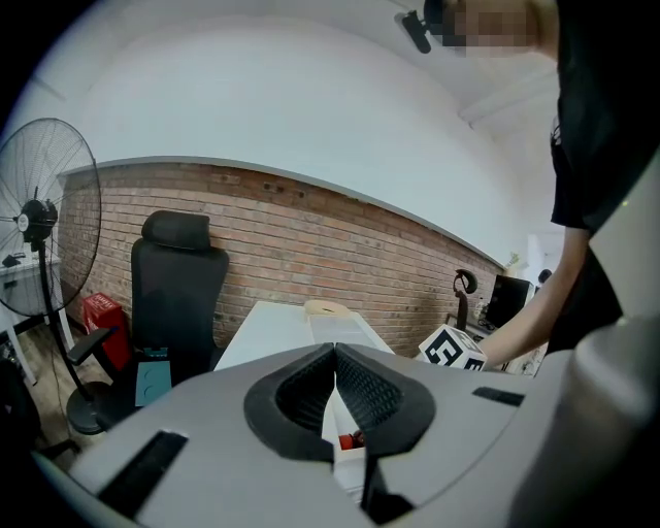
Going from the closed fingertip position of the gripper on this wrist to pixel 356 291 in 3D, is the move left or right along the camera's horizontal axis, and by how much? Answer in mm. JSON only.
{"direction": "right", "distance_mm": 150}

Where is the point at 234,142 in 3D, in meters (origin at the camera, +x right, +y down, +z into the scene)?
(-0.457, -0.582, 0.552)

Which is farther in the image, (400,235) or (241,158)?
(400,235)

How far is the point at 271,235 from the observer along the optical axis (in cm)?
79.5

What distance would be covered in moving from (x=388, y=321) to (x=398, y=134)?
1281mm

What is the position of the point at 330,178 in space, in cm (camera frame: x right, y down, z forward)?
(-0.5, -42.6, 70.5)

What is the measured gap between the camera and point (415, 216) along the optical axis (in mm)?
885

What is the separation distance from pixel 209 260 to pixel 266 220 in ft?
1.145

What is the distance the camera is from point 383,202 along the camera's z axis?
0.808m

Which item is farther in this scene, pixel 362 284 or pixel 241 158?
pixel 362 284

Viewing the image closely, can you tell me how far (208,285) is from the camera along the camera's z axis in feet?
2.018

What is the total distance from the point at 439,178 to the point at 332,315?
1.157 meters

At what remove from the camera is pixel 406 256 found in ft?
3.445

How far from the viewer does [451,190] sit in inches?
36.94

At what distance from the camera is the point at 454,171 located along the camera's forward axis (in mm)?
930

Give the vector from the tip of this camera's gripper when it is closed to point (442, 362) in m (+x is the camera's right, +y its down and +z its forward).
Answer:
(0.153, 0.087, 0.065)

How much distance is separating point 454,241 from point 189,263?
6.172ft

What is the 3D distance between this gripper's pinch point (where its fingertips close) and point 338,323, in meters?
0.491

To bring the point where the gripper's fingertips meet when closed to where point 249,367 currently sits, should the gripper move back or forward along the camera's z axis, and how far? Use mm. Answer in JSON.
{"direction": "back", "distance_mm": 40}

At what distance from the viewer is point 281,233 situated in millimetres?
806

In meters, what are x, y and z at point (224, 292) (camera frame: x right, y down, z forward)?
(-0.595, 0.149, 0.760)

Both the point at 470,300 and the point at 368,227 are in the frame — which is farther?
the point at 470,300

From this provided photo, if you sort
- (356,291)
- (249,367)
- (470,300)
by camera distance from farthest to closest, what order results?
(470,300)
(356,291)
(249,367)

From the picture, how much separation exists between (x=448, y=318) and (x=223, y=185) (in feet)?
6.752

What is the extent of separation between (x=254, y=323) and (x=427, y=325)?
1.379 metres

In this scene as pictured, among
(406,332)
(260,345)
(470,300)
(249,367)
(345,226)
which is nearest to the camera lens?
(249,367)

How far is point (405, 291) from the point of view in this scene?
1.092m
